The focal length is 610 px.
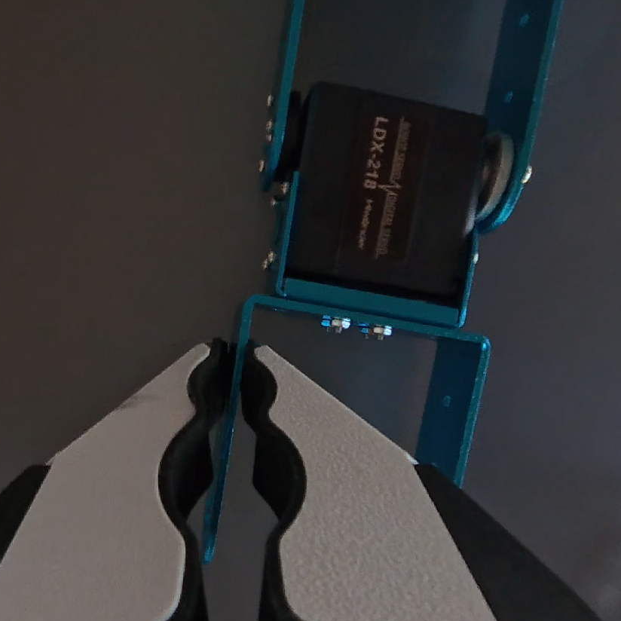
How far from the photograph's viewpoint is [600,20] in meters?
0.18

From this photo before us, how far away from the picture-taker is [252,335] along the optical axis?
0.16 meters

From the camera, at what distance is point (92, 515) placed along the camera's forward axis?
7.9cm

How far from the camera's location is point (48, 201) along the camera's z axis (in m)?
0.15

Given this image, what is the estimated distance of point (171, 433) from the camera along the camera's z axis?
0.321 ft

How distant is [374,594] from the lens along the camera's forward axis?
0.234 ft

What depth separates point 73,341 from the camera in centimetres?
15.3

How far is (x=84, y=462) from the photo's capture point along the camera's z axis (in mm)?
90

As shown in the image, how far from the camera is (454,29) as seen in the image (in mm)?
171
